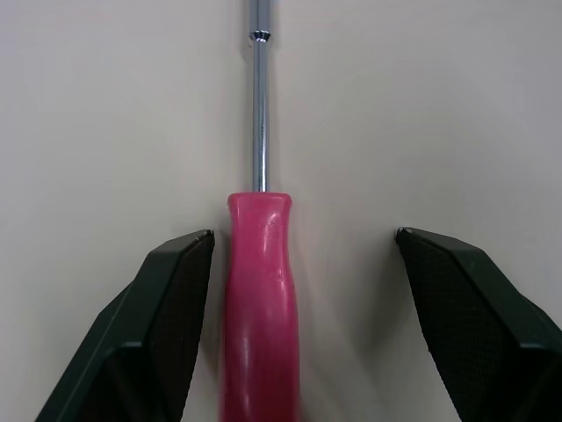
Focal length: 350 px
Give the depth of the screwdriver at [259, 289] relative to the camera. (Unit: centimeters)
Maybe 8.8cm.

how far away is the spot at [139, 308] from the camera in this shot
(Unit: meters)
It's roughly 0.061m from the lens.

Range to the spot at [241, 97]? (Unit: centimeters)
The camera is 10.8cm from the spot at [241, 97].

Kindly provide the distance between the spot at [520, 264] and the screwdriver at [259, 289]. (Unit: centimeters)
My estimate is 7.0cm.

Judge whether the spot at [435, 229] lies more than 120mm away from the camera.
no

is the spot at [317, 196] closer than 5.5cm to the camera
no

